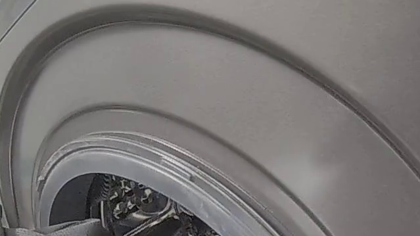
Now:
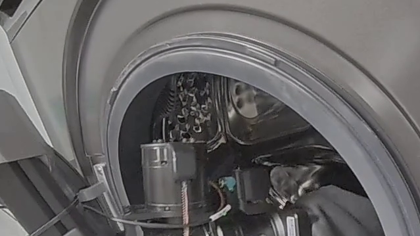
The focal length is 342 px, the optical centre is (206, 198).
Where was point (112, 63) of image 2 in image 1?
[39, 149]
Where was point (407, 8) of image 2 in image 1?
[334, 127]
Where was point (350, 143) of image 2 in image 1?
out of view
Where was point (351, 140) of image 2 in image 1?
out of view
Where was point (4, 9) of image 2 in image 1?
out of view
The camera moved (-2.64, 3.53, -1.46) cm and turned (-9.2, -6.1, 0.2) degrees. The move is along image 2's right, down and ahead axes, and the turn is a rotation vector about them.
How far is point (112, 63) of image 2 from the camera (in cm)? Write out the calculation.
Same point in image 1: (39, 149)
Lens distortion: too large to triangulate
Depth by eye ≈ 27.9 cm
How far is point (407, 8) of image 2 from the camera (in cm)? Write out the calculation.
Same point in image 1: (334, 127)
Lens distortion: too large to triangulate
Depth by eye ≈ 11.6 cm
